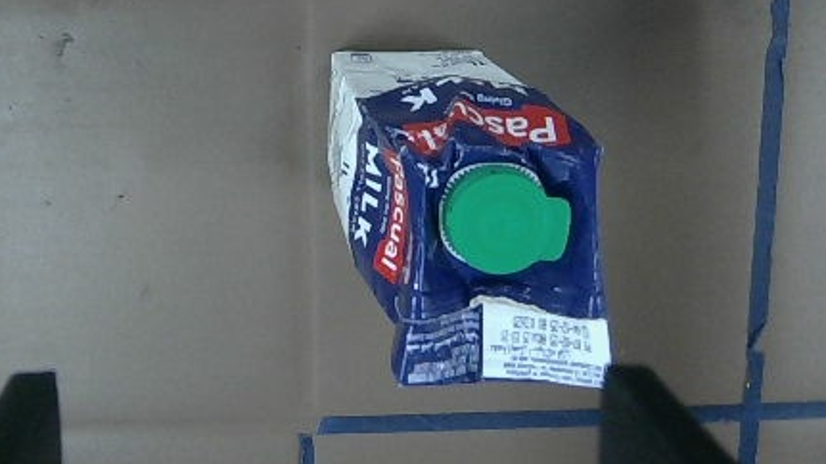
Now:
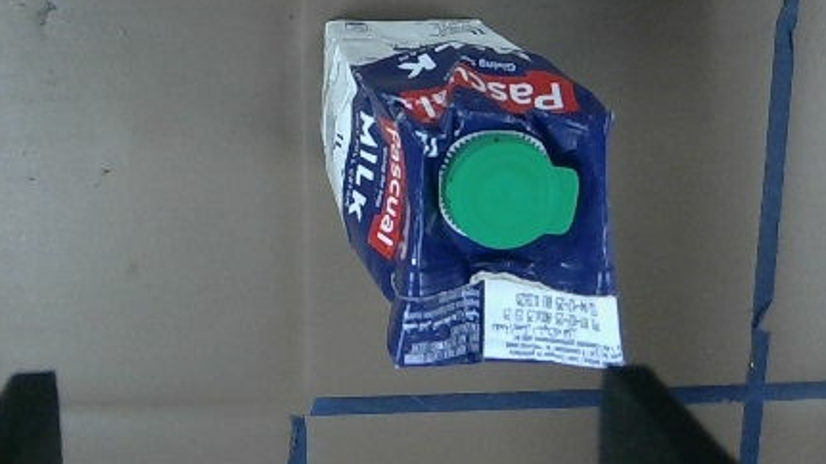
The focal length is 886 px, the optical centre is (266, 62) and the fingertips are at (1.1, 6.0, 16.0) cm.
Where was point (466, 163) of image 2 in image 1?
[465, 194]
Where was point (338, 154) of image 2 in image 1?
[344, 181]
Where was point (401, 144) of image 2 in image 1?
[404, 174]
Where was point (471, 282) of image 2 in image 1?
[470, 305]
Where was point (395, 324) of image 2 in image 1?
[399, 345]
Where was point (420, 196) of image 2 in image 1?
[422, 224]
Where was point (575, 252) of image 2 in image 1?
[568, 277]
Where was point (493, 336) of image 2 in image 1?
[491, 357]
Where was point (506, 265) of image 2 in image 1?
[504, 290]
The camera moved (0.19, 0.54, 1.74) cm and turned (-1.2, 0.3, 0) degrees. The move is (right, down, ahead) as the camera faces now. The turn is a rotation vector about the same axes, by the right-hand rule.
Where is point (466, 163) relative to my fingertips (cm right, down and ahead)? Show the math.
Match in image 1: (465, 194)
Lens distortion: small
With the camera's turn undone = (465, 194) rotated by (1.2, -0.3, 0) degrees = (460, 175)
Disparity in y = 175 − 163 = 12 px
Pixels from centre = 175 − 62 = 113 px
Depth = (focal length × move down − pixels from centre × move ahead) ÷ disparity = (886 × 0.54 − 113 × 1.74) ÷ 12 = (478.44 − 196.62) ÷ 12 = 281.82 ÷ 12 = 23.5 cm
Right of the camera = (x − centre x) × depth ÷ focal length = (466 − 266) × 23.5 ÷ 886 = 5.3 cm
Down from the camera = (y − centre y) × depth ÷ focal length = (163 − 62) × 23.5 ÷ 886 = 2.7 cm
Offset = (right, down, depth) − fingertips = (5.3, 2.7, 23.5) − (1.1, 6.0, 16.0) = (4.2, -3.3, 7.5) cm
Is that point where the fingertips would close? no
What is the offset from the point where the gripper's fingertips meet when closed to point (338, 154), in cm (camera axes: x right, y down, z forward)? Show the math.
Match in image 1: (344, 181)
Lens distortion: small
With the camera's turn undone = (344, 181) rotated by (1.2, -0.3, 0) degrees = (339, 162)
Disparity in y = 162 − 154 = 8 px, too small to triangulate
Depth by eye ≈ 33.8 cm
Right of the camera = (x − centre x) × depth ÷ focal length = (338 − 266) × 33.8 ÷ 886 = 2.7 cm
Down from the camera = (y − centre y) × depth ÷ focal length = (154 − 62) × 33.8 ÷ 886 = 3.5 cm
Offset = (right, down, depth) − fingertips = (2.7, 3.5, 33.8) − (1.1, 6.0, 16.0) = (1.6, -2.5, 17.8) cm
Is that point where the fingertips would close? no
